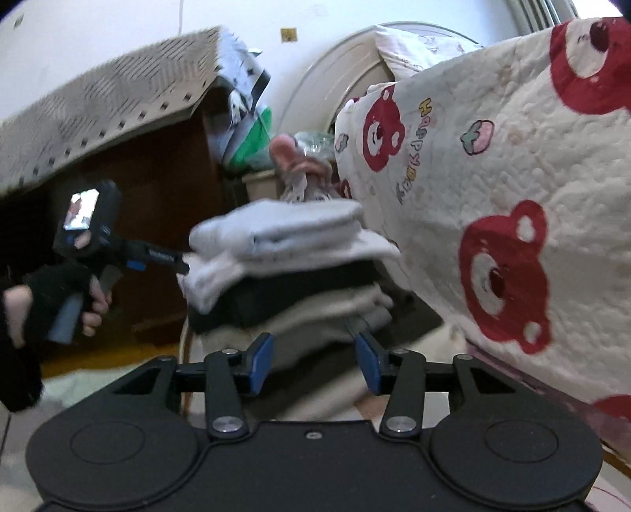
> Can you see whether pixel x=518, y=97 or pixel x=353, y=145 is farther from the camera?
pixel x=353, y=145
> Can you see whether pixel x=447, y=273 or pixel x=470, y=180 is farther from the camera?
pixel x=447, y=273
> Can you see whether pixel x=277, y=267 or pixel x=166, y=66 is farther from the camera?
pixel x=166, y=66
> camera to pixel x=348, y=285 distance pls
410 mm
